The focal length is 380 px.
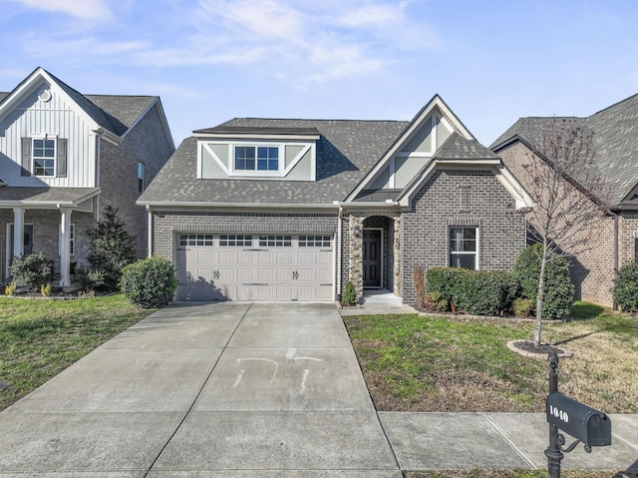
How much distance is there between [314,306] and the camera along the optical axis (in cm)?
1270

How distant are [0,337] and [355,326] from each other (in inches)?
330

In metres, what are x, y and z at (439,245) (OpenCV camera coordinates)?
(3.92, 0.23, 12.44)

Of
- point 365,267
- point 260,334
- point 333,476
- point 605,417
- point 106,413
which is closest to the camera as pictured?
point 605,417

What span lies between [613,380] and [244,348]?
6.73 metres

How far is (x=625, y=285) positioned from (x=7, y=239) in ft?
77.9

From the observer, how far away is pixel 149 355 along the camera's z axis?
25.2ft

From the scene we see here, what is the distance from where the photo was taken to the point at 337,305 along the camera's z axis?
12734 mm

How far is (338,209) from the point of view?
13.6m

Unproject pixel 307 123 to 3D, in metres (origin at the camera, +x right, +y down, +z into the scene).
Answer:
(-0.55, -5.53, 18.20)

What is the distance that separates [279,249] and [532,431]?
32.9ft

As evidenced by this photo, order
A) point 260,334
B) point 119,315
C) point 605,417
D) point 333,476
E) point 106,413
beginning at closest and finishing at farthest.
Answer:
point 605,417
point 333,476
point 106,413
point 260,334
point 119,315

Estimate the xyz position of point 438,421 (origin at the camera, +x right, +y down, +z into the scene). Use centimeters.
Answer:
(157, 241, 502)

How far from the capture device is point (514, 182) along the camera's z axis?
476 inches

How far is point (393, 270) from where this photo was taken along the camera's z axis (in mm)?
14188

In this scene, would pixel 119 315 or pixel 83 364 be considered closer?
pixel 83 364

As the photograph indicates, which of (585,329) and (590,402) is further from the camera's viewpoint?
(585,329)

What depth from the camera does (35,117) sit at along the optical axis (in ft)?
54.9

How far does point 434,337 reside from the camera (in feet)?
28.9

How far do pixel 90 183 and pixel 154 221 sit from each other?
18.5ft

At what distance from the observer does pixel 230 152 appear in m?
14.7

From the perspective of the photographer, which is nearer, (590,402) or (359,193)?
(590,402)

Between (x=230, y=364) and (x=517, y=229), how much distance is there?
10029 millimetres
